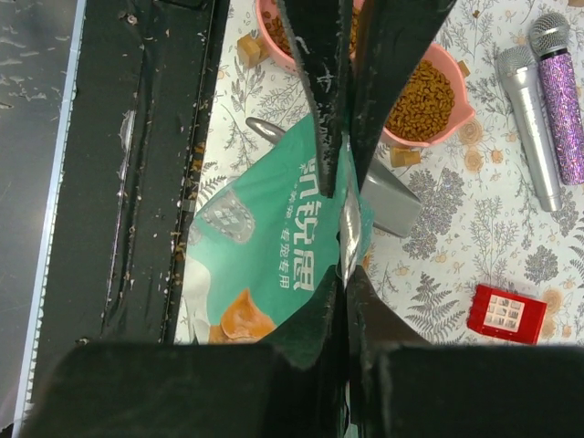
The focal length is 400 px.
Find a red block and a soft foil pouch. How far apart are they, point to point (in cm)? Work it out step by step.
Red block: pixel (505, 314), depth ≈ 57.2 cm
Soft foil pouch: pixel (263, 248), depth ≈ 21.3 cm
Gap in the image plane ≈ 29.8 cm
Depth gap = 57.2 − 21.3 = 35.9 cm
Straight-line distance = √(gap in the image plane² + depth gap²) = √(29.8² + 35.9²) = 46.7 cm
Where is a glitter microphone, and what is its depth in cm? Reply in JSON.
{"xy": [550, 27], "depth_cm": 52.4}
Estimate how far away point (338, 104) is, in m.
0.114
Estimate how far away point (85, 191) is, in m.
0.416
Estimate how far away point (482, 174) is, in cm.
55.3
